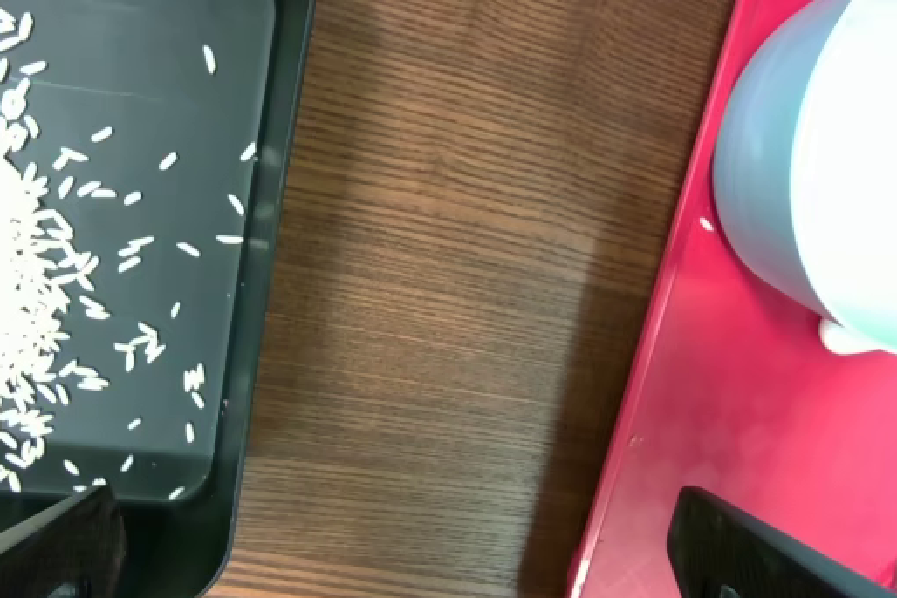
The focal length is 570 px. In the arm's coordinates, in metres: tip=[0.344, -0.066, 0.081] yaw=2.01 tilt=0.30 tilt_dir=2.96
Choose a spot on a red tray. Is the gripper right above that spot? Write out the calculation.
Red tray: pixel (812, 433)
Spot straight below the gripper: (348, 358)
Gap right in the image ≈ 0.187 m
Gap up in the image ≈ -0.039 m
Image right, in the arm's axes = (cos(yaw), sin(yaw)) = (cos(2.01), sin(2.01)) = (-0.425, 0.905)
Image up, in the arm's axes = (-sin(yaw), cos(yaw)) = (-0.905, -0.425)
Move = gap right × image right + gap up × image up = 0.187 × (-0.425, 0.905) + (-0.039) × (-0.905, -0.425) = (-0.044, 0.186) m
New position = tip + move = (0.344, -0.066) + (-0.044, 0.186) = (0.300, 0.120) m
Length of the move = √((-0.044)² + 0.186²) = 0.191 m
Lined up (within 0.02 m)? 0.191 ≥ 0.02, so no
